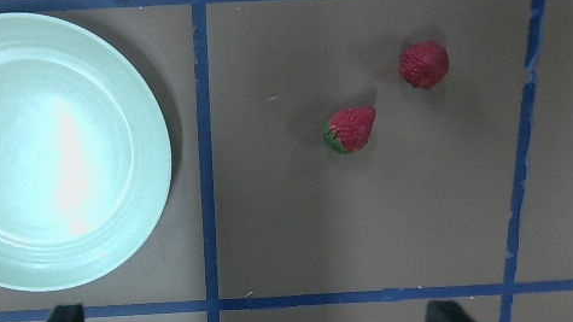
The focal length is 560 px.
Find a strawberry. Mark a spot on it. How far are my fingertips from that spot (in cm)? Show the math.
Where the fingertips would meet: at (254, 314), depth ~ 15.9 cm
Strawberry: at (346, 136), depth ~ 39.6 cm
Ahead = object depth - fingertip depth = 39.6 - 15.9 = 23.7 cm
Right of the fingertips ~ 8.2 cm
Down from the fingertips ~ -6.7 cm
Total distance = sqrt(ahead**2 + right**2 + down**2) = sqrt(23.7**2 + 8.2**2 + (-6.7)**2) = 26.0 cm
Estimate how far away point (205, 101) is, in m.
0.415
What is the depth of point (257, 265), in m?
0.452
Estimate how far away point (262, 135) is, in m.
0.423
